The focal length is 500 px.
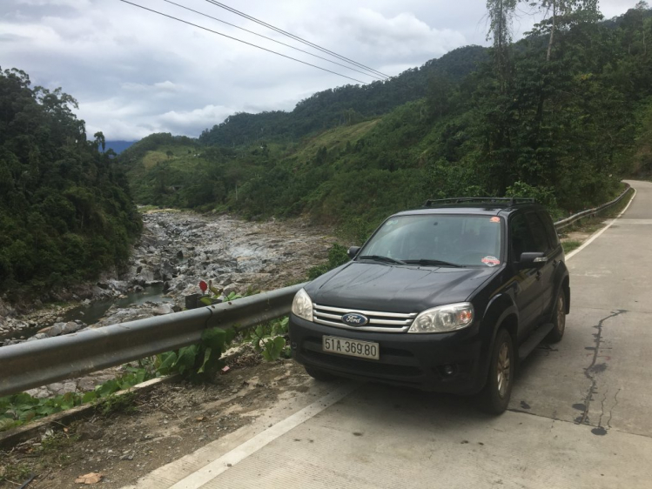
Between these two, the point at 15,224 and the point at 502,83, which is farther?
the point at 15,224

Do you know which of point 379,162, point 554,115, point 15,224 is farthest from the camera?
point 379,162

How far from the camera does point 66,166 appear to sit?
51.9 meters

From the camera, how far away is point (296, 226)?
57879 mm

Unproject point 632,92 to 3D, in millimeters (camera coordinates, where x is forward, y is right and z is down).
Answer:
(65213, 40070, -19855)

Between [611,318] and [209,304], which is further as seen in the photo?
[611,318]

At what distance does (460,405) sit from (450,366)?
734mm

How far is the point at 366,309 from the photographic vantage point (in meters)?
3.74

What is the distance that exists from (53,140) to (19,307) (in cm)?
3877

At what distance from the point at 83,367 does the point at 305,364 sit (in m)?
1.71

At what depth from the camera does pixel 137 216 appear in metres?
66.5

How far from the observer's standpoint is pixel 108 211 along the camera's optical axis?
56274 millimetres

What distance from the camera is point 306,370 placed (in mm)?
4477

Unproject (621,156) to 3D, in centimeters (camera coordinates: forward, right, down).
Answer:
(4694, 2786, -831)

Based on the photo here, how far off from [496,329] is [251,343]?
9.57ft

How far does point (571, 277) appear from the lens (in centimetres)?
1021

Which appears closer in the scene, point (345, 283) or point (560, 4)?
point (345, 283)

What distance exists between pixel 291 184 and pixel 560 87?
197ft

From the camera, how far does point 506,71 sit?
24.0 metres

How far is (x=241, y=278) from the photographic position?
25.7 metres

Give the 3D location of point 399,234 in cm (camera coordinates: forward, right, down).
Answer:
(513, 76, -10)

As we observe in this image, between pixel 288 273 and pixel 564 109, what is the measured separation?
588 inches

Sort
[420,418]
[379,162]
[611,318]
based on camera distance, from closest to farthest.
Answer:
[420,418] → [611,318] → [379,162]
